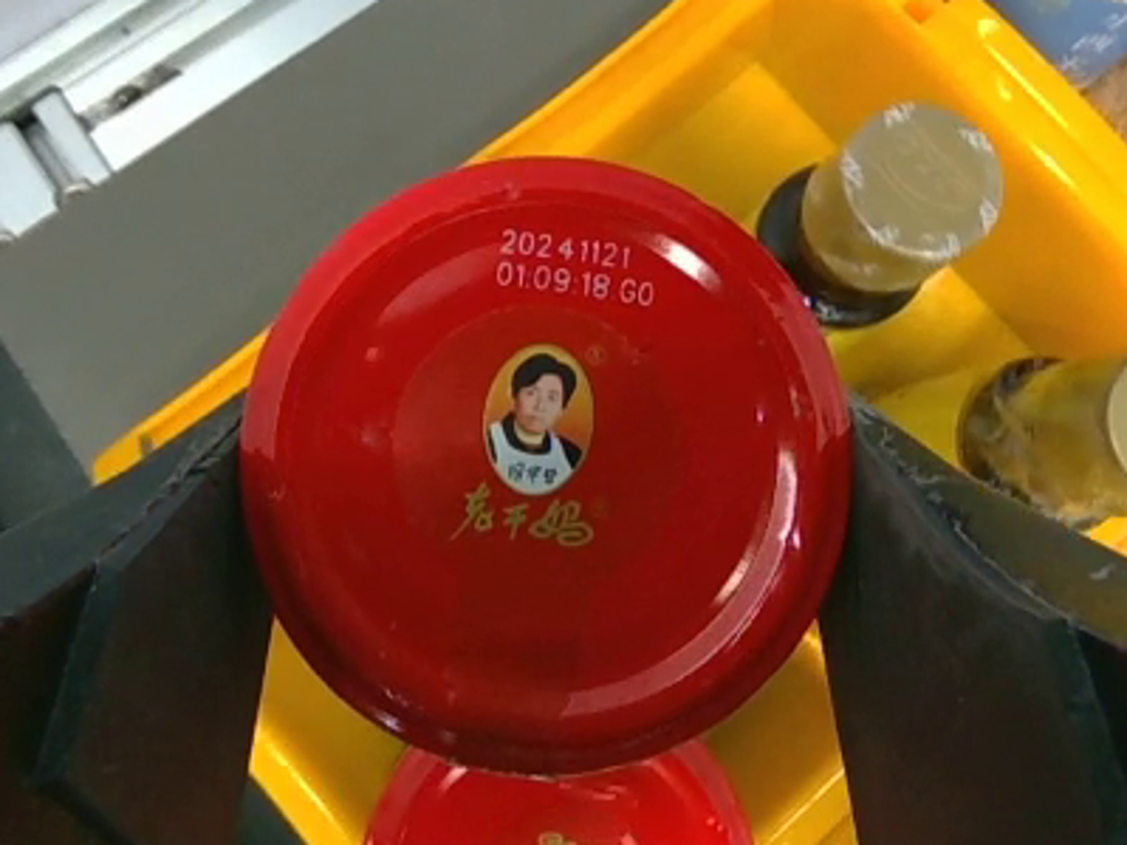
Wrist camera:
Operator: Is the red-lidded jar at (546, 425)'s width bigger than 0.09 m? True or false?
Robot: false
